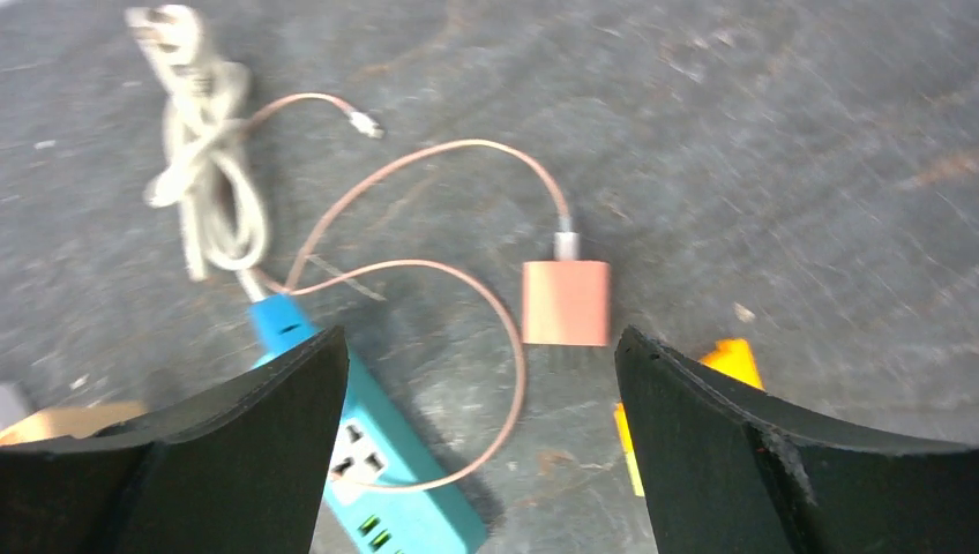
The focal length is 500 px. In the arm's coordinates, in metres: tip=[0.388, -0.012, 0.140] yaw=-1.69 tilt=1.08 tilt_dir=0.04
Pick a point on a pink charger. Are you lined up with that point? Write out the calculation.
Pink charger: pixel (563, 302)
Spot straight below the gripper: (543, 346)
Gap right in the picture: about 0.011 m
Gap up in the picture: about 0.021 m
Picture right, in the arm's axes = (cos(yaw), sin(yaw)) = (cos(-1.69), sin(-1.69)) = (-0.119, -0.993)
Picture up, in the arm's axes = (-sin(yaw), cos(yaw)) = (0.993, -0.119)
Move = gap right * picture right + gap up * picture up = 0.011 * (-0.119, -0.993) + 0.021 * (0.993, -0.119) = (0.020, -0.013) m
Goal = tip + move = (0.388, -0.012) + (0.020, -0.013) = (0.408, -0.025) m
Distance to move = sqrt(0.020^2 + (-0.013)^2) = 0.024 m
Lined up (within 0.02 m)? 0.024 >= 0.02, so no
